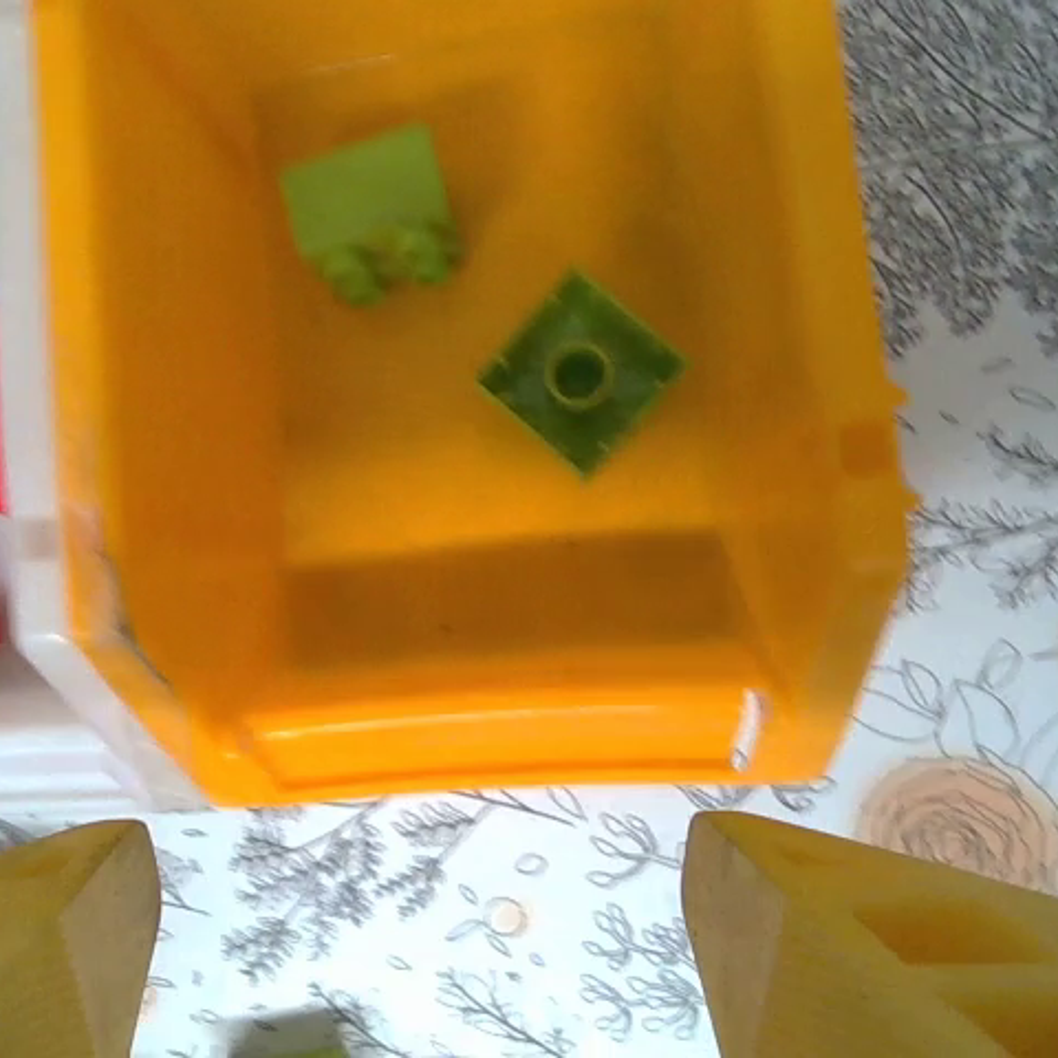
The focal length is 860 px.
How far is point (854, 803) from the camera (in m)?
0.18
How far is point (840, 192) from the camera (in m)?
0.12
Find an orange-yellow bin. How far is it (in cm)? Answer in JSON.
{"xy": [470, 739], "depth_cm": 15.8}
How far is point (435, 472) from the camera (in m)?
0.20
